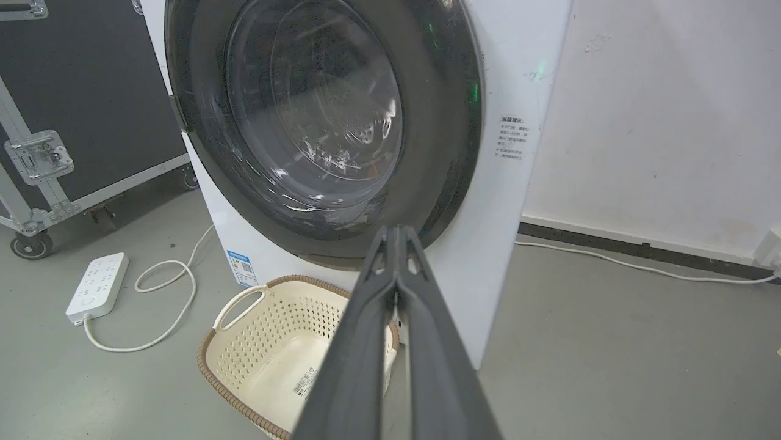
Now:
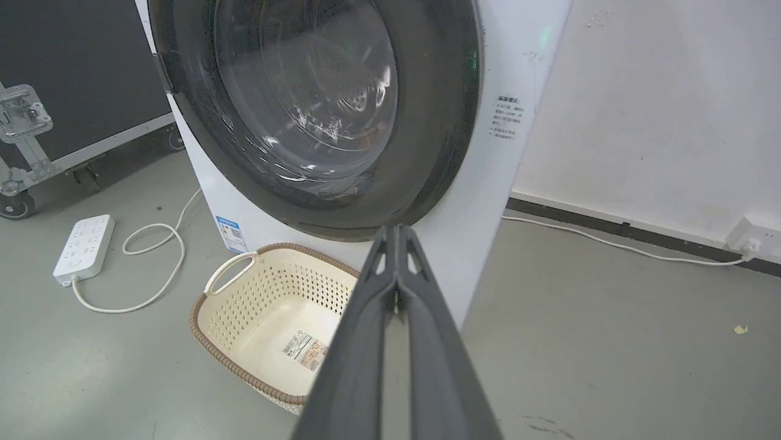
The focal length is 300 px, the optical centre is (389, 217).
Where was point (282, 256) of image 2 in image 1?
[292, 289]
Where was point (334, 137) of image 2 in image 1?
[342, 167]
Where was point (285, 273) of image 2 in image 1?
[295, 307]
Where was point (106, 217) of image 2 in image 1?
[120, 255]
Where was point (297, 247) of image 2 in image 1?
[307, 279]
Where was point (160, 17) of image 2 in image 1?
[176, 62]
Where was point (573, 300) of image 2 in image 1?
[598, 327]
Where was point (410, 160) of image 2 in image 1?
[417, 184]
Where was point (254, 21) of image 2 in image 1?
[264, 61]
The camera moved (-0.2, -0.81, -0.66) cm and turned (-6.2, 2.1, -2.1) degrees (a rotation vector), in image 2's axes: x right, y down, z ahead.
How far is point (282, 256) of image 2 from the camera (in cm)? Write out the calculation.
In image 1: (292, 289)
Lens distortion: small
Without the rotation = (292, 289) rotated by (6.2, -2.1, 2.1) degrees = (280, 252)
Parallax in y = 252 - 256 = -4 px, too small to triangulate
Estimated depth ≈ 61.9 cm
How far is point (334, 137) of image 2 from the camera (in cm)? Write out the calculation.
In image 1: (342, 167)
Lens distortion: small
Without the rotation = (342, 167) rotated by (6.2, -2.1, 2.1) degrees = (332, 130)
Parallax in y = 130 - 137 = -7 px, too small to triangulate
Estimated depth ≈ 47.0 cm
